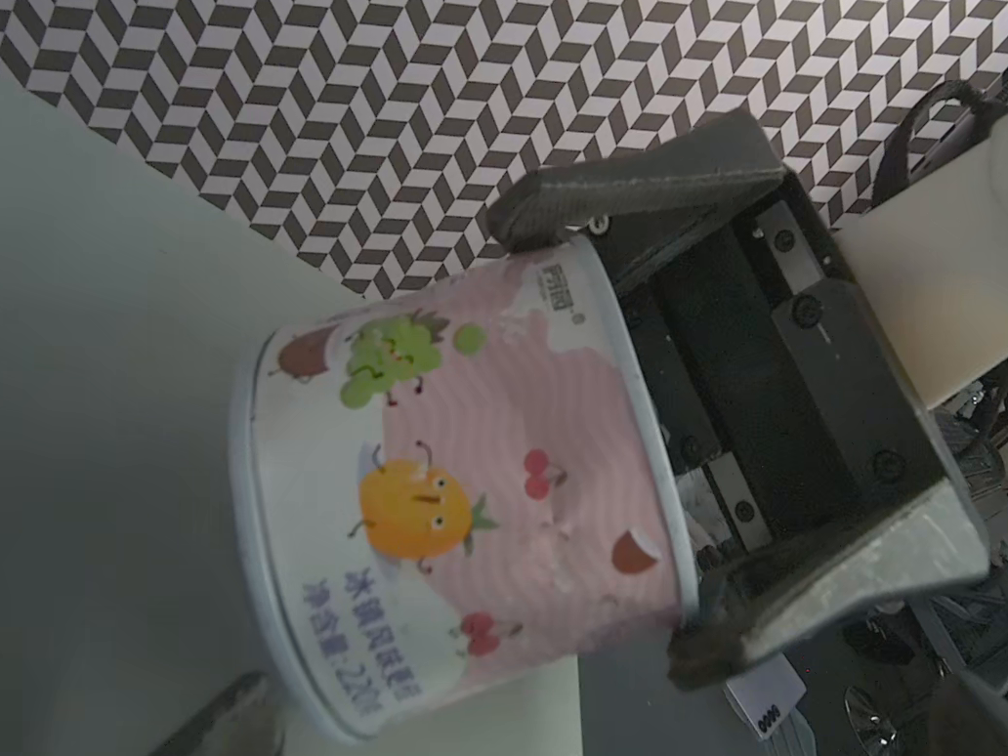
From this photo, how wide is the pink-labelled can? About 6.3 centimetres.
